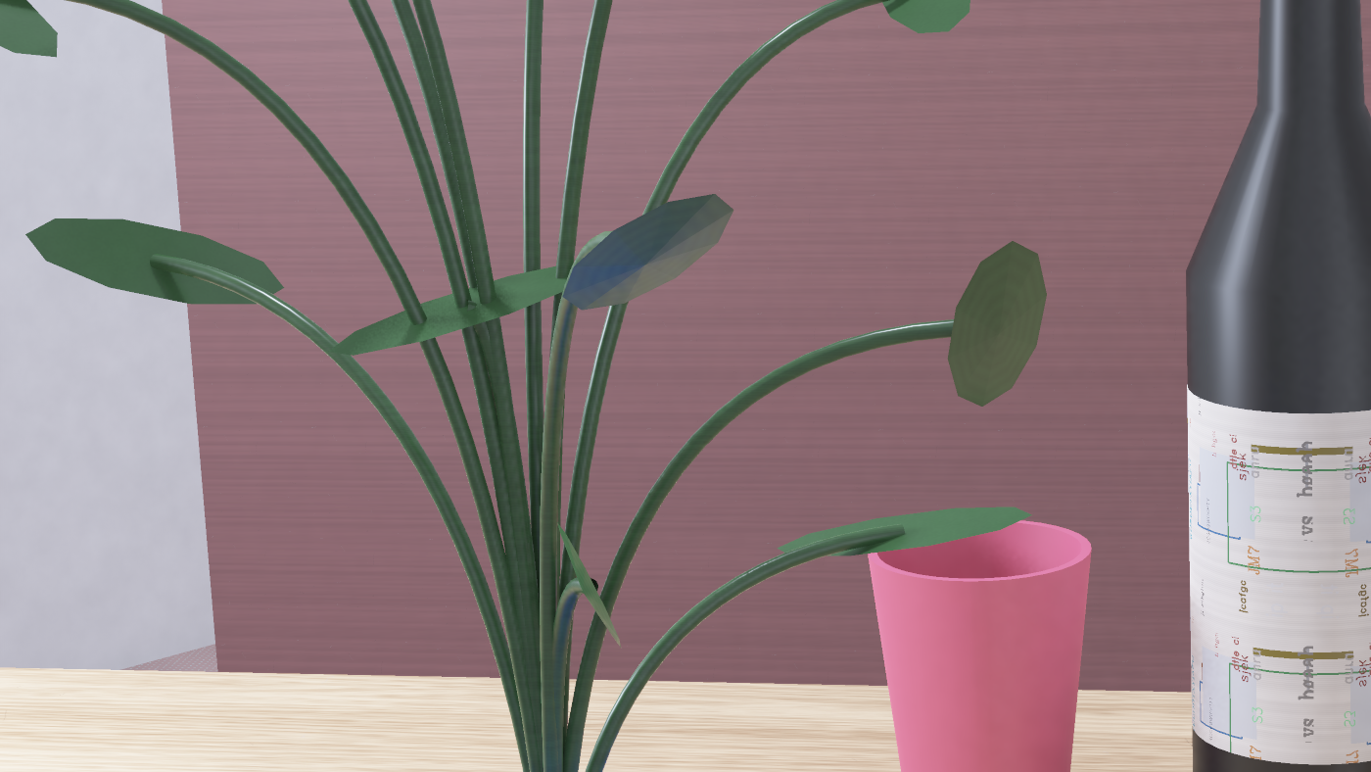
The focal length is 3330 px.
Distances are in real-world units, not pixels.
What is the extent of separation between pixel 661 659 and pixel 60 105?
338.3 cm

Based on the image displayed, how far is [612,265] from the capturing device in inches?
24.37

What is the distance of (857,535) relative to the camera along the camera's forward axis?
80.1 cm

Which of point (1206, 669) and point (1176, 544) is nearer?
point (1206, 669)

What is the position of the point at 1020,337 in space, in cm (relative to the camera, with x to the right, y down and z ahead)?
(7.5, -1.1, 74.4)

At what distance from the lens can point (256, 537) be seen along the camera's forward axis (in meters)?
1.652

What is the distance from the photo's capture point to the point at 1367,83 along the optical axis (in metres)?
1.488

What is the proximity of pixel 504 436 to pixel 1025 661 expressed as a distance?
1.023 ft

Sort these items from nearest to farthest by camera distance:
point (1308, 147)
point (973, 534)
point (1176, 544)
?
point (973, 534)
point (1308, 147)
point (1176, 544)

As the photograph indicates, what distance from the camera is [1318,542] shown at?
3.275 ft

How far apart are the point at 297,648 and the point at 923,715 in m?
0.669

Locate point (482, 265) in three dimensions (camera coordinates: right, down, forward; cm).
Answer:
(-4.6, -2.7, 76.2)

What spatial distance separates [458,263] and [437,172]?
830 millimetres

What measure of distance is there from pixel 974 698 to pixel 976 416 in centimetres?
53.1

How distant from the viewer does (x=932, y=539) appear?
795 millimetres

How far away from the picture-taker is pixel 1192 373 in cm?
102.0

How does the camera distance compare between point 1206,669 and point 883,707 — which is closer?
point 1206,669

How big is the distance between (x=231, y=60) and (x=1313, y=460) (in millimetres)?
390

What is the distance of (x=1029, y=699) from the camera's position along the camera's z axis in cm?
104.2

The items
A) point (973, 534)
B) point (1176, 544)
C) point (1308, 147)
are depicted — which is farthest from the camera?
point (1176, 544)

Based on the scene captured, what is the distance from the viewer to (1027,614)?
1031 mm

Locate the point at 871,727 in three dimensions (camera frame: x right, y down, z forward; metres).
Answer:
(0.066, 0.122, 1.189)

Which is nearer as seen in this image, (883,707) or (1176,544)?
(883,707)
